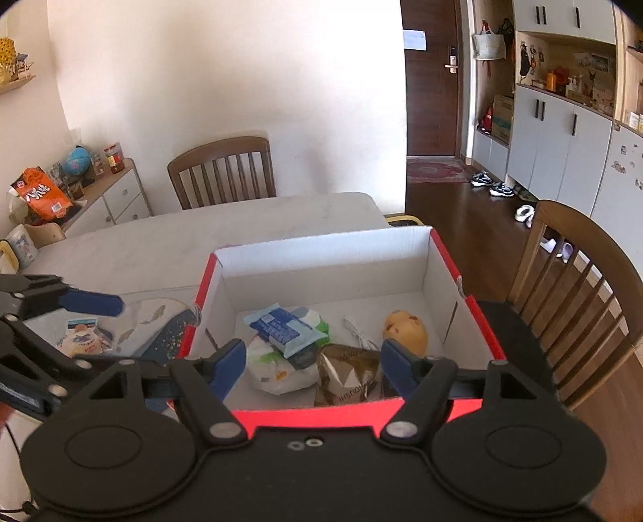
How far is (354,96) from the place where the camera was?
1.080 m

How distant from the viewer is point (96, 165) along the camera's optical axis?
112.6 cm

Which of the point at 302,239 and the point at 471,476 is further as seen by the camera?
the point at 302,239

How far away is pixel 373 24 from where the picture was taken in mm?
858

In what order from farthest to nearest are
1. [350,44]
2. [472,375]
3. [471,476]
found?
[350,44] > [472,375] > [471,476]

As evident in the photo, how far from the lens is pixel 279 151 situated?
4.061 feet

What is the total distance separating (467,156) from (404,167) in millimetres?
1867

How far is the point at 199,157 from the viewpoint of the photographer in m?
1.133

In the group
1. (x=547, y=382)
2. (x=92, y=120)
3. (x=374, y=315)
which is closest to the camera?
(x=374, y=315)

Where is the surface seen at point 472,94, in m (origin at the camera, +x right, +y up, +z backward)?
(1.485, 1.695, -2.168)

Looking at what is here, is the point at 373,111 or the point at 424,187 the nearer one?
the point at 373,111

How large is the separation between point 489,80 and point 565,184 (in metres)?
1.363

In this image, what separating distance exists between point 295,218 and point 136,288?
1.150 feet

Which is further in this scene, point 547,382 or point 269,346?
point 547,382

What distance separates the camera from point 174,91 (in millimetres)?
1004

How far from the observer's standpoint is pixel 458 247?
1.686 metres

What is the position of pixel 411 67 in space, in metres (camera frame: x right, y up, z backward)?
(0.904, 1.928, -2.200)

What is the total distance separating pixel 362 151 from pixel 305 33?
0.584 metres

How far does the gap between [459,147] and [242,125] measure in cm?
246.9

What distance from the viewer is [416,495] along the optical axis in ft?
0.125

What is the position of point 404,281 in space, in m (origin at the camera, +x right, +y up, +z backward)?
(0.124, -0.010, -0.400)

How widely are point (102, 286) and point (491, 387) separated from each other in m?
0.666

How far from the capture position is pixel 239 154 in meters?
1.192
